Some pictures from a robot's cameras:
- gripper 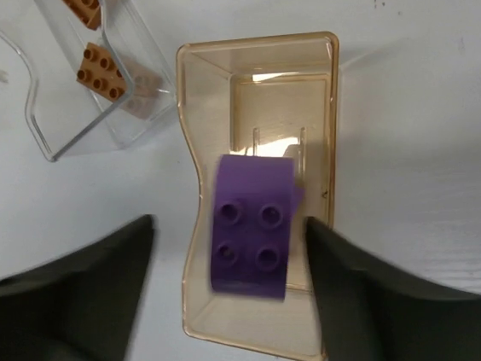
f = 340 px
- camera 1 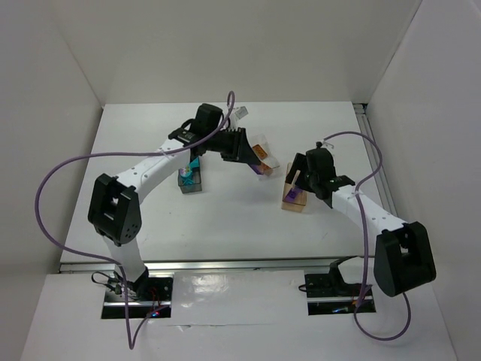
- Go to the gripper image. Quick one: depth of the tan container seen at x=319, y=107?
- 211mm
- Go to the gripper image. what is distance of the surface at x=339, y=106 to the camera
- 208mm
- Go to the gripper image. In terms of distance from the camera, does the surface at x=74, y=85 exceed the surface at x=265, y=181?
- Yes
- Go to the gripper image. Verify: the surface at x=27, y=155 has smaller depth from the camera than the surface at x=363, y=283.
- No
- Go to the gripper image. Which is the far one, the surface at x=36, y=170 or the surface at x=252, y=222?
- The surface at x=36, y=170
